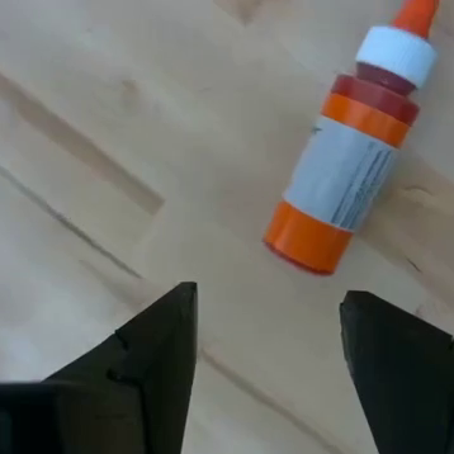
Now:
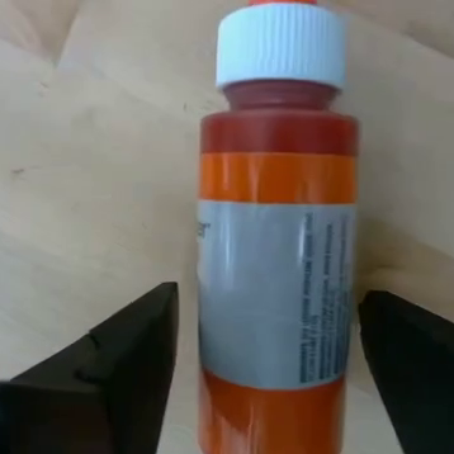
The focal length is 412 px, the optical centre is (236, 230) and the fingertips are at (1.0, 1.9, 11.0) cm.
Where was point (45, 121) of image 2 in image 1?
[230, 60]
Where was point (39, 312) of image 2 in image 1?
[196, 172]
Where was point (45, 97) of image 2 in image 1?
[235, 45]
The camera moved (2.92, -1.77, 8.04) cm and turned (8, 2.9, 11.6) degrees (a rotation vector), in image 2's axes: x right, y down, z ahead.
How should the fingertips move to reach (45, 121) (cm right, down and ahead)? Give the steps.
In image 1: (230, 60)
Lens distortion: small
With the camera's turn undone = (230, 60) rotated by (-8, -2.9, -11.6) degrees = (183, 130)
Parallax in x = 183 - 45 = 138 px
Pixels from centre = 183 - 236 = -53 px
Depth = (focal length · move right - pixels from centre · move ahead) / parallax = (412 · 2.92 - (-53) · 8.04) / 138 = (1203.04 - (-426.12)) / 138 = 1629.16 / 138 = 11.8 cm
Right of the camera = (x - centre x) · depth / focal length = (45 - 236) · 11.8 / 412 = -5.5 cm
Down from the camera = (y - centre y) · depth / focal length = (121 - 230) · 11.8 / 412 = -3.1 cm
From the fingertips = (right, down, depth) - fingertips = (-5.5, -3.1, 11.8) - (1.0, 1.9, 11.0) = (-6.5, -5.0, 0.8) cm
Is that point where the fingertips would close? no
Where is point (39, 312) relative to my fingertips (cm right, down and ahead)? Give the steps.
In image 1: (196, 172)
Lens distortion: small
With the camera's turn undone = (196, 172) rotated by (-8, -2.9, -11.6) degrees = (170, 241)
Parallax in x = 170 - 39 = 131 px
Pixels from centre = 170 - 236 = -66 px
Depth = (focal length · move right - pixels from centre · move ahead) / parallax = (412 · 2.92 - (-66) · 8.04) / 131 = (1203.04 - (-530.64)) / 131 = 1733.68 / 131 = 13.2 cm
Right of the camera = (x - centre x) · depth / focal length = (39 - 236) · 13.2 / 412 = -6.3 cm
Down from the camera = (y - centre y) · depth / focal length = (312 - 230) · 13.2 / 412 = 2.6 cm
From the fingertips = (right, down, depth) - fingertips = (-6.3, 2.6, 13.2) - (1.0, 1.9, 11.0) = (-7.3, 0.7, 2.2) cm
Is that point where the fingertips would close? no
